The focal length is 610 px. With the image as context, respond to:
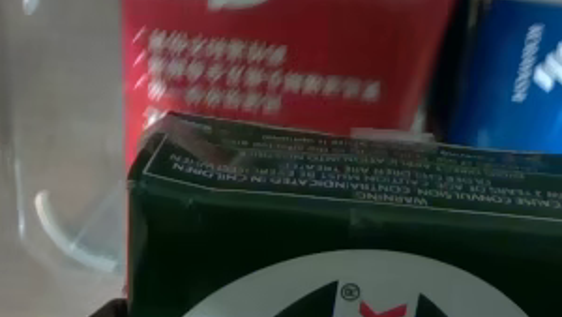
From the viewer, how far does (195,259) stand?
0.071 meters

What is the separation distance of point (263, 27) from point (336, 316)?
0.064 meters

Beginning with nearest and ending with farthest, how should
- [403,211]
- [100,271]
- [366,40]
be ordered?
[403,211] → [366,40] → [100,271]

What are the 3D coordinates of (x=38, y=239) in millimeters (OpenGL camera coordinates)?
(-73, -24, -194)

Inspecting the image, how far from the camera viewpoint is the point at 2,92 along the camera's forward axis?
174 mm

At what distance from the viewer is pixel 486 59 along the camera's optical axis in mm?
127

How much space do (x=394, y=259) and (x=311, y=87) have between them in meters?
0.058

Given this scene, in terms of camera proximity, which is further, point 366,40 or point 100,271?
point 100,271

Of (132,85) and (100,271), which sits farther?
(100,271)

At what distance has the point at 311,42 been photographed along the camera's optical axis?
118 millimetres

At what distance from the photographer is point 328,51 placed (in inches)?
4.66

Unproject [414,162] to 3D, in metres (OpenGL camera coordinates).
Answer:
(0.017, 0.000, -0.078)

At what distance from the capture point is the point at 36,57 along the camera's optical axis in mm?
168

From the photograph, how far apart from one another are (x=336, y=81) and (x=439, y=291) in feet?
0.195

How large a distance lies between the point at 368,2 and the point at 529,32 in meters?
0.037

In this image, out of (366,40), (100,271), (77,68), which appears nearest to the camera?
(366,40)

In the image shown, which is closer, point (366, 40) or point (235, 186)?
point (235, 186)

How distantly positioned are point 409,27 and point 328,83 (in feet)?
0.063

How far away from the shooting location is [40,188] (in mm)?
186

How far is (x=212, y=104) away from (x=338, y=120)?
2.6 cm

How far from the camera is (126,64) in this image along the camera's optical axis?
12.5 centimetres

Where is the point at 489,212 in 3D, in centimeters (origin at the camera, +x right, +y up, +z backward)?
(2.4, -0.6, -6.9)

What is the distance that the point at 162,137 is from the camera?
80 mm
